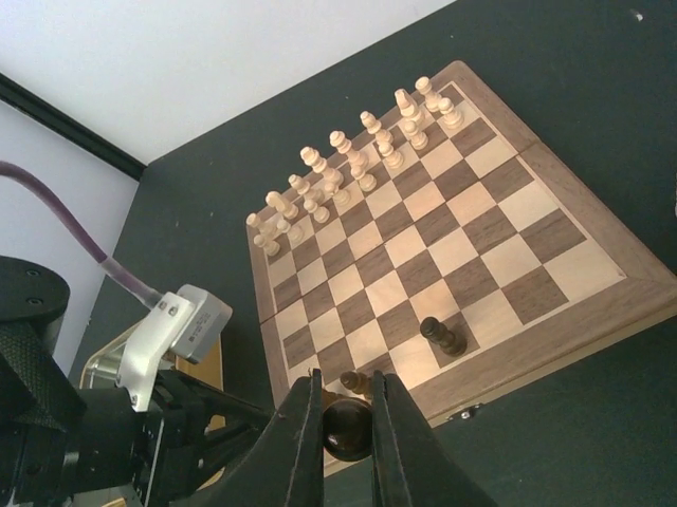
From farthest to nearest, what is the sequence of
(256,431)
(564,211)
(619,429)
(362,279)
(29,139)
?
(29,139) → (362,279) → (256,431) → (564,211) → (619,429)

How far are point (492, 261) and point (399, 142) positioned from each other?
0.531ft

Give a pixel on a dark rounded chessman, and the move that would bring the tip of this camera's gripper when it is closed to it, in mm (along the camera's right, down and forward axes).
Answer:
[347, 431], offset (0, 10, 5)

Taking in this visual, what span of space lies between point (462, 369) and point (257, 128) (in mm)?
489

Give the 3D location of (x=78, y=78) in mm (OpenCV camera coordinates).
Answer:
(-428, -295, 685)

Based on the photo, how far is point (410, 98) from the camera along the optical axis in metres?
0.375

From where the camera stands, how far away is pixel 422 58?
0.470 m

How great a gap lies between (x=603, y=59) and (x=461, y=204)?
0.556 ft

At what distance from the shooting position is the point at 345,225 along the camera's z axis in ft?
1.278

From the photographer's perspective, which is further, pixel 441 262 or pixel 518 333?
pixel 441 262

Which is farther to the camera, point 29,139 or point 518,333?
point 29,139

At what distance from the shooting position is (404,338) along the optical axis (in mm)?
305

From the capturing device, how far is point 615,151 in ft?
0.973

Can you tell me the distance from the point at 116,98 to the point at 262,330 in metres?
0.568

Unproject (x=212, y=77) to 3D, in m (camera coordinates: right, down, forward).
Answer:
(-0.194, -0.282, 0.655)

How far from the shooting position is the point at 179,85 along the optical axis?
676mm

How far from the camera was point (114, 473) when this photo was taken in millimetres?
228

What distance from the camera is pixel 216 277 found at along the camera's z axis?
52.1cm
